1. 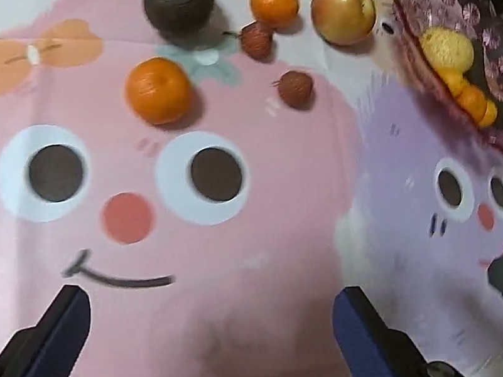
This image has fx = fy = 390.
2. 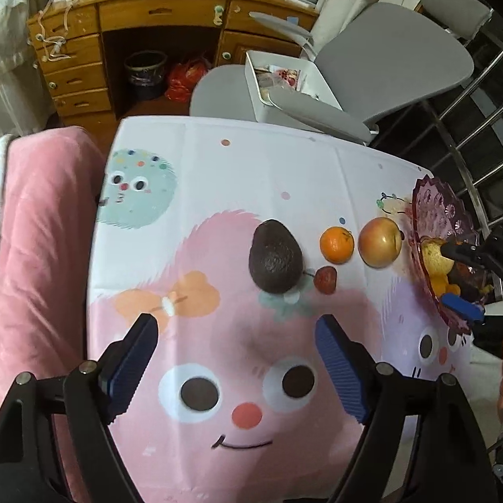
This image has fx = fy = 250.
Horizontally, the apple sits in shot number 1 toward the right.
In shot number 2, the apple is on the right.
